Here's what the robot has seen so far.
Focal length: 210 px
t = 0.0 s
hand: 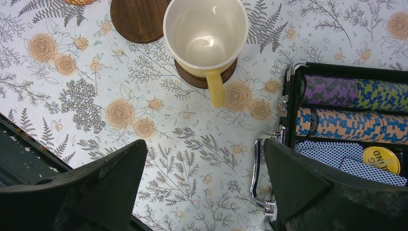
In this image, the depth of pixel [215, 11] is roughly 8.8 inches.
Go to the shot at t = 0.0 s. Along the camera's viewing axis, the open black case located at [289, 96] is 10.6 inches out.
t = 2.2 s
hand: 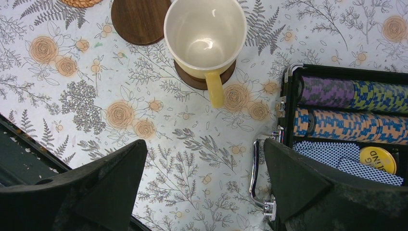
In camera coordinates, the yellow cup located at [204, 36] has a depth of 11.6 inches.
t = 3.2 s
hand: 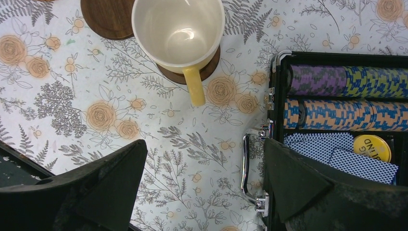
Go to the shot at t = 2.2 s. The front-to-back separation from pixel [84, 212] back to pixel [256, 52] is 9.3 inches.
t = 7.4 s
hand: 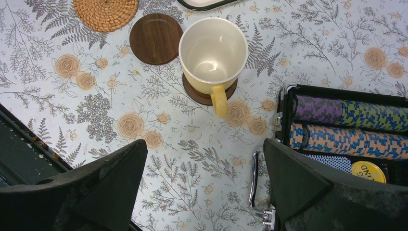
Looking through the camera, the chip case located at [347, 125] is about 12.3 inches away.
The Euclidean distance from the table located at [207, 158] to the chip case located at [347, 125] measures 8.6 inches.
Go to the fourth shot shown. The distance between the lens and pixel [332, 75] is 14.0 inches.
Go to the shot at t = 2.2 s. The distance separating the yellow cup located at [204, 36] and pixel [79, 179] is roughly 10.4 inches.
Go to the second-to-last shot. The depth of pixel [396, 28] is 11.5 inches.
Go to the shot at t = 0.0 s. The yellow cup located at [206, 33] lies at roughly 11.4 inches from the camera.
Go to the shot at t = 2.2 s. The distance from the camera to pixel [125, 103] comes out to 12.1 inches.
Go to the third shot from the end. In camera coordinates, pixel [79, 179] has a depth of 3.0 inches.
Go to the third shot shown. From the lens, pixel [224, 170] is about 11.9 inches away.
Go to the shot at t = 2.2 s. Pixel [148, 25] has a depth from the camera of 11.8 inches.
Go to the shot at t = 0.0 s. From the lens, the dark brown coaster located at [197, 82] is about 11.7 inches away.
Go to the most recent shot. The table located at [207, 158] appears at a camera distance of 13.1 inches.
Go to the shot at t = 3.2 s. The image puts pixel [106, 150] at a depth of 11.6 inches.
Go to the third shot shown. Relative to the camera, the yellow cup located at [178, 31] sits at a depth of 10.9 inches.
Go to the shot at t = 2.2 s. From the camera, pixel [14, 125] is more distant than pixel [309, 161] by 8.1 inches.
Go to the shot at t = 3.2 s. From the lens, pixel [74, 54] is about 11.1 inches away.
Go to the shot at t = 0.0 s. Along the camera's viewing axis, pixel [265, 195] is 12.3 inches out.
